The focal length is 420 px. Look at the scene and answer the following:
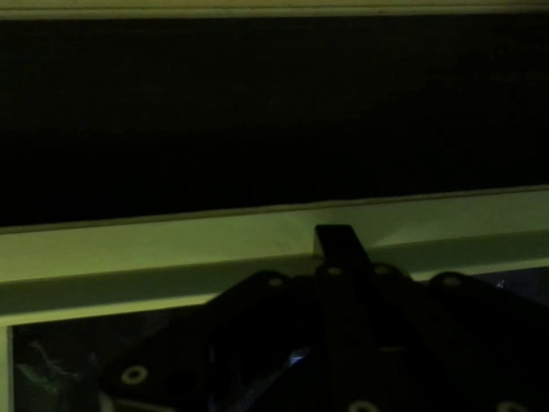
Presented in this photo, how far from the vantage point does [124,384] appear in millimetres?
81

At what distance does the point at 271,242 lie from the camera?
0.170 m

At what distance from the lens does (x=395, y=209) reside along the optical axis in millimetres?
178

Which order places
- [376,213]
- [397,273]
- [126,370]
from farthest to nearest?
[376,213] → [397,273] → [126,370]

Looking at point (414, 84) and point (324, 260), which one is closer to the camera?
point (324, 260)

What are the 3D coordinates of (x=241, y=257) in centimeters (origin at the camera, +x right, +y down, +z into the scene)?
(-1.4, 2.1, 16.9)

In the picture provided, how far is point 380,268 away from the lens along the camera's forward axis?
131mm

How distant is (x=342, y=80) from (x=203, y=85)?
73mm

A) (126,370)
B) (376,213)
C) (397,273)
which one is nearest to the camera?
(126,370)

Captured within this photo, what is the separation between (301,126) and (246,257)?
8.4 cm

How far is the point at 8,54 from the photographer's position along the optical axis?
0.188 metres

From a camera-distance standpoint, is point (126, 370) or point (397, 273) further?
point (397, 273)

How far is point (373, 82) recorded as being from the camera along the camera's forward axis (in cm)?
22.8

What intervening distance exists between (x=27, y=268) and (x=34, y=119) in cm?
7.6

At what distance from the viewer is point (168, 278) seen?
16.0 cm

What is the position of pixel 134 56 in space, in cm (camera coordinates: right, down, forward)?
(-6.8, -7.2, 20.0)

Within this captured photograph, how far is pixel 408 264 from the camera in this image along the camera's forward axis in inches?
6.82

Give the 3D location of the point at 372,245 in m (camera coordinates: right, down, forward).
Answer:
(0.041, 0.016, 0.178)

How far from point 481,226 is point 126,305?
15.1 centimetres

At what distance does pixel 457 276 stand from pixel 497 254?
0.229ft

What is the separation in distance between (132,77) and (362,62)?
11.9 centimetres

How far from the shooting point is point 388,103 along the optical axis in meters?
0.230
